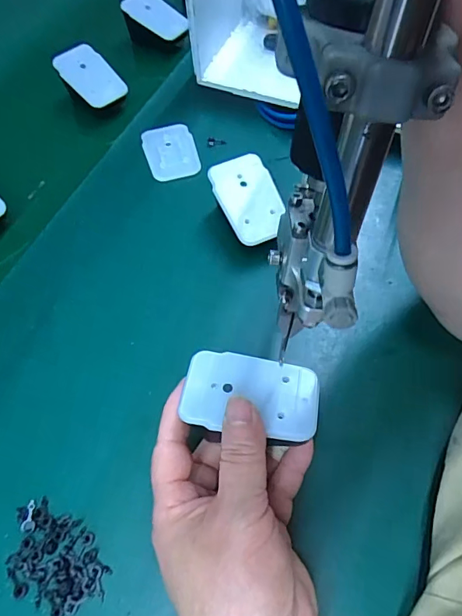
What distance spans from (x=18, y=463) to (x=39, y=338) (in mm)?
88

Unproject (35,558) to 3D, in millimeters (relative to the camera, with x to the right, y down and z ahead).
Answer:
(-107, 138, 250)

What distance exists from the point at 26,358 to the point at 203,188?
0.192 metres

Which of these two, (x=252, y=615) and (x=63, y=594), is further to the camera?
(x=63, y=594)

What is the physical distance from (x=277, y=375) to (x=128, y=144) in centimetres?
29.3

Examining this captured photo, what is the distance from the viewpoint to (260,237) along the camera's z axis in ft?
1.134

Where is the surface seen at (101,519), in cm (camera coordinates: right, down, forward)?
(-7.5, 12.2, 26.2)

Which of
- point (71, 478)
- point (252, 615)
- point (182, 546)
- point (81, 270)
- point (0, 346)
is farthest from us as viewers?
point (81, 270)

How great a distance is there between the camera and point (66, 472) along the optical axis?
27.6cm

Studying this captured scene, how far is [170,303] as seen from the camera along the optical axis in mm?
338

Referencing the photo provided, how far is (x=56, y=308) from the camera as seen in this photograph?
0.342 metres

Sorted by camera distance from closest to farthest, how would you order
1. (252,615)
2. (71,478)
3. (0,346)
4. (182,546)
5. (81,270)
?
(252,615)
(182,546)
(71,478)
(0,346)
(81,270)

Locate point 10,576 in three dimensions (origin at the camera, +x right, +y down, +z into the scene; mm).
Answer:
(-120, 146, 247)

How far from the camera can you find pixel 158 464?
227 mm

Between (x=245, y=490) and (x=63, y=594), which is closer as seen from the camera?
(x=245, y=490)

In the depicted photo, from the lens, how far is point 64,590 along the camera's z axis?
0.241 m

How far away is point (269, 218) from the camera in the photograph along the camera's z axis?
13.50 inches

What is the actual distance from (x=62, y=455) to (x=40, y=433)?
2.2 centimetres

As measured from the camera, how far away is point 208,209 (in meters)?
0.369

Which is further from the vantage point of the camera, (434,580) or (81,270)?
(81,270)

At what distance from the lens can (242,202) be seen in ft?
1.153

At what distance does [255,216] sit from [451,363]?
0.564 ft

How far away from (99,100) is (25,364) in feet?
0.904
